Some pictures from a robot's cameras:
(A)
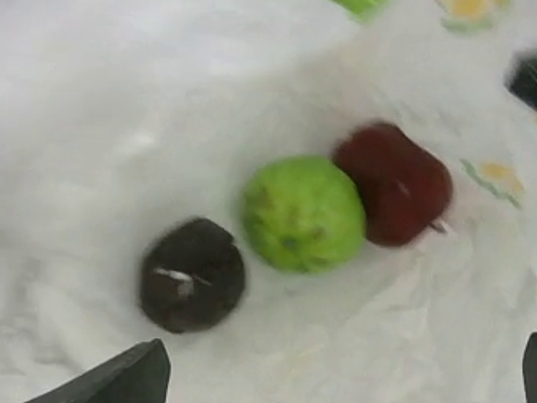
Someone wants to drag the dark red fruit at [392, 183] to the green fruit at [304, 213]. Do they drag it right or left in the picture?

left

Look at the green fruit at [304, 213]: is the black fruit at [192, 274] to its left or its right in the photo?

left

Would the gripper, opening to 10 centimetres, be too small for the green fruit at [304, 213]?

no

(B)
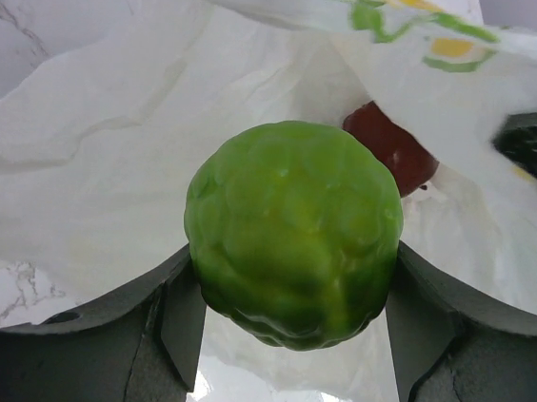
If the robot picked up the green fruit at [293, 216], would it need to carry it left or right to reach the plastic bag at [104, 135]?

left

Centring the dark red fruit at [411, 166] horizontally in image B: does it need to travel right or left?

left

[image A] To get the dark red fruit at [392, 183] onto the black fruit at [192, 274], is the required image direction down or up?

down

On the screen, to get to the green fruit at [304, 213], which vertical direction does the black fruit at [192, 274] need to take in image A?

up

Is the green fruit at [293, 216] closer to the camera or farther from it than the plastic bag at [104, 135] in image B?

closer

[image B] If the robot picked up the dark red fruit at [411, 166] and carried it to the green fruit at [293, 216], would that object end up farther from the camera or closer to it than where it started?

closer

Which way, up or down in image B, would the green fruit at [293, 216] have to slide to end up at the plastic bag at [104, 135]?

up

